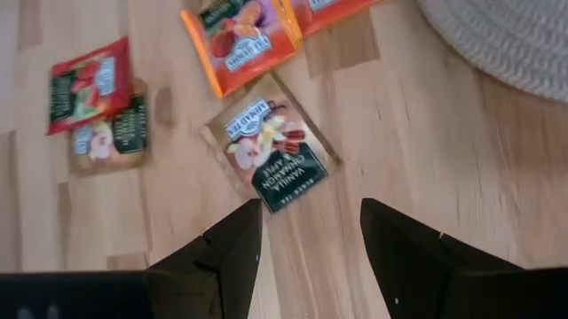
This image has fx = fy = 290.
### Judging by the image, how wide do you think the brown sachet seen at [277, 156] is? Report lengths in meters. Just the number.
0.064

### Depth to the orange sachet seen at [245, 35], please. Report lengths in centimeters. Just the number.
19.0

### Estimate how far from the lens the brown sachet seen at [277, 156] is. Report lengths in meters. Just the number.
0.180

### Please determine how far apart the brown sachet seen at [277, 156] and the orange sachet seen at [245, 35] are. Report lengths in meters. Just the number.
0.084

